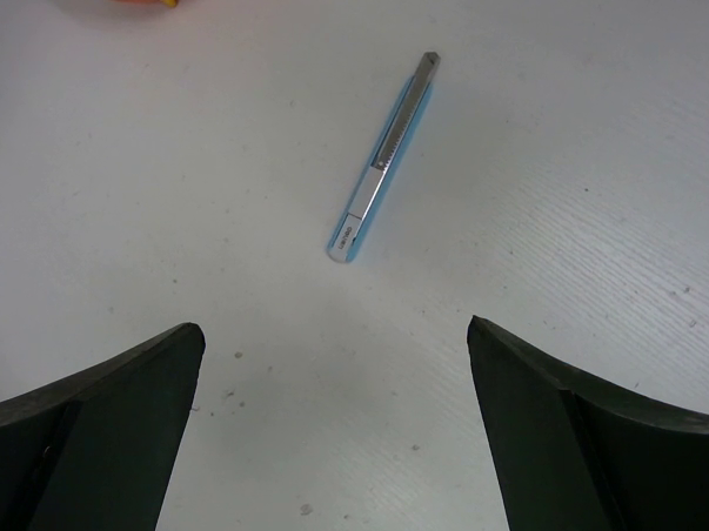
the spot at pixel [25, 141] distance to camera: 363 millimeters
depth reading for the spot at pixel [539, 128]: 276 millimeters
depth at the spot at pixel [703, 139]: 256 millimeters
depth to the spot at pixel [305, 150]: 309 millimeters
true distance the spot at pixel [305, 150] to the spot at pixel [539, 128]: 146 millimeters
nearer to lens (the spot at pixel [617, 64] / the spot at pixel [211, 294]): the spot at pixel [617, 64]
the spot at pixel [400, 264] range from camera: 289 millimeters
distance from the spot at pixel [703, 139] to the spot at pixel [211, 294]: 310 millimeters
